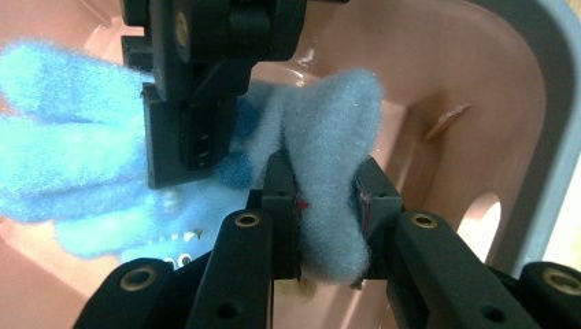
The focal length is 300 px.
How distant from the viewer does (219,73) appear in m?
0.068

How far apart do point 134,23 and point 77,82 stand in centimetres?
3.2

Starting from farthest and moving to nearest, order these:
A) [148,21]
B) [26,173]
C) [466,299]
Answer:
[148,21], [26,173], [466,299]

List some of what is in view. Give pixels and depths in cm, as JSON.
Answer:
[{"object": "handle cut-out", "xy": [480, 220], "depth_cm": 9.9}, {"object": "creature", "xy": [329, 137], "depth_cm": 8.5}]

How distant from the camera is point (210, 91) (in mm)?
73

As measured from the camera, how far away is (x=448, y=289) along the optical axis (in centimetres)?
5.1

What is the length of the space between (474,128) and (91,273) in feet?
0.709

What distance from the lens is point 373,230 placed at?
77 millimetres

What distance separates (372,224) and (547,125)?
4.9 cm

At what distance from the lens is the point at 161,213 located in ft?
0.303

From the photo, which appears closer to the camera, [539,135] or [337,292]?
[539,135]

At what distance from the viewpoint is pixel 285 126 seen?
9.5cm

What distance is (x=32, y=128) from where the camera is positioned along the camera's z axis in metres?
0.070

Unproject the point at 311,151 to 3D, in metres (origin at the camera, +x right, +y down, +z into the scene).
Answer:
(0.006, -0.004, 0.086)

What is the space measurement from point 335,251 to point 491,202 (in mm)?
55

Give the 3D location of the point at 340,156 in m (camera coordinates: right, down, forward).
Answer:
(0.014, -0.002, 0.086)

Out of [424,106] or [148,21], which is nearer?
[148,21]

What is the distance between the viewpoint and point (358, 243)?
7.7 cm
